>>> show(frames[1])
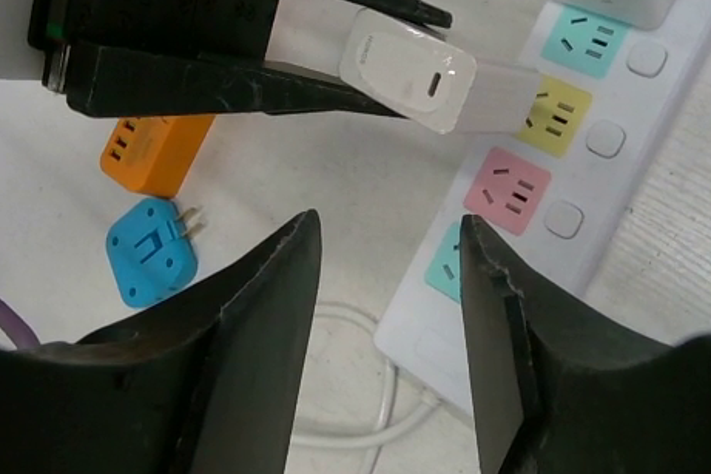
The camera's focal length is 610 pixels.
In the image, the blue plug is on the left.
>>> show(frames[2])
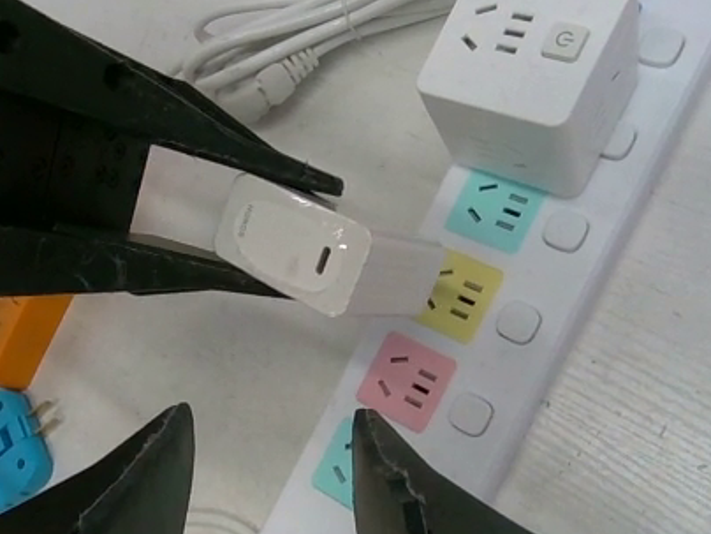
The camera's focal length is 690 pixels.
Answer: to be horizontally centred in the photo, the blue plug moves right.
